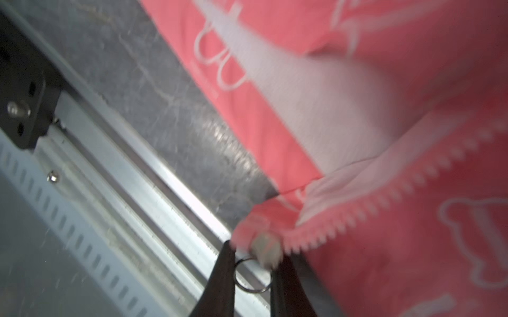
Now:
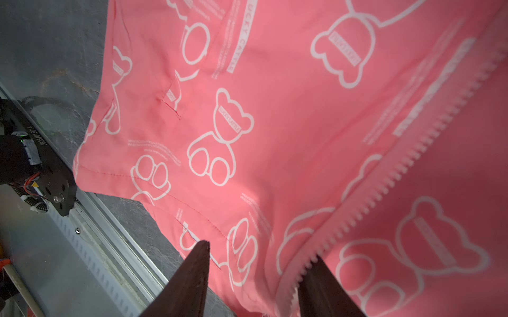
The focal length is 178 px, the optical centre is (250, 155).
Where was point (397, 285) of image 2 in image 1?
out of view
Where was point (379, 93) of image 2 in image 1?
out of view
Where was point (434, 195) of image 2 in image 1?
out of view
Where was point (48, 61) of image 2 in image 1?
out of view
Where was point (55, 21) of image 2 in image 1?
out of view
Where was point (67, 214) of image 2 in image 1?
[30, 146]
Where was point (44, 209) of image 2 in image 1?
out of view
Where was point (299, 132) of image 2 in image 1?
out of view
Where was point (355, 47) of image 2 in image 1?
out of view
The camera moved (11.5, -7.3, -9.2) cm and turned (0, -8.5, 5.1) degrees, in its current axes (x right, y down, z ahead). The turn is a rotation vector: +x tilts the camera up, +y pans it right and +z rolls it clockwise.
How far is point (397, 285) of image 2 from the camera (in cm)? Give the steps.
Same point in image 1: out of view, so can't triangulate
Depth by eye: about 9.1 cm
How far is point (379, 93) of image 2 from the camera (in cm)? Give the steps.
Same point in image 1: out of view, so can't triangulate
Depth by eye: about 8.7 cm
